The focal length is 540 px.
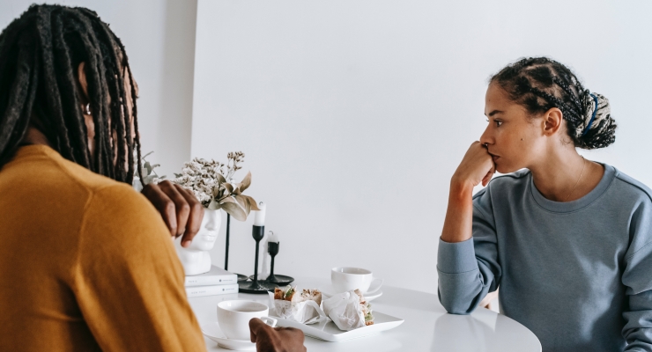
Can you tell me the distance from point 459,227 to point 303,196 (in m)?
1.25

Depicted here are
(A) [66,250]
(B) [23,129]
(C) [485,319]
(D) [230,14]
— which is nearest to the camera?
(A) [66,250]

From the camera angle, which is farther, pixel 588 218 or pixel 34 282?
pixel 588 218

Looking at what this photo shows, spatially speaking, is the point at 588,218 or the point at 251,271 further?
the point at 251,271

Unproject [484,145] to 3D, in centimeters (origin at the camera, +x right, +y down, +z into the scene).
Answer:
(46, -9, 157)

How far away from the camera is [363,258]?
2.67 metres

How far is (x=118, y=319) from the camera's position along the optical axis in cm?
54

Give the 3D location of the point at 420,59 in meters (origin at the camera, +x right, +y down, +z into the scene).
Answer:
(0.47, -0.58, 2.68)

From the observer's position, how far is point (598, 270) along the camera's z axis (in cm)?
139

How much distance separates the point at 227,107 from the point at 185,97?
0.19 metres

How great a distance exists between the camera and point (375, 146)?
2.65m

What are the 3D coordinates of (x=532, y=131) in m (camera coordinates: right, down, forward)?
(0.56, -0.12, 1.46)

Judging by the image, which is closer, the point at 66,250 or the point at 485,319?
the point at 66,250

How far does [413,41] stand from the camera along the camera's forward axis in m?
2.67

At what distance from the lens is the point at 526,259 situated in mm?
1489

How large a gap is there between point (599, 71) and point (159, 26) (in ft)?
7.10

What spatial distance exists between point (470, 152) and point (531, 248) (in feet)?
1.04

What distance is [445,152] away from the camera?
2729 millimetres

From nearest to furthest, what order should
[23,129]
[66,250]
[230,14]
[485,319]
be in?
[66,250] < [23,129] < [485,319] < [230,14]

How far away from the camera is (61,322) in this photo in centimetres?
55

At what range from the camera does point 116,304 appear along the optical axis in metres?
0.54

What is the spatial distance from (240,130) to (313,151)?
0.36 metres

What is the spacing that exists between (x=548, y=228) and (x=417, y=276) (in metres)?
1.32
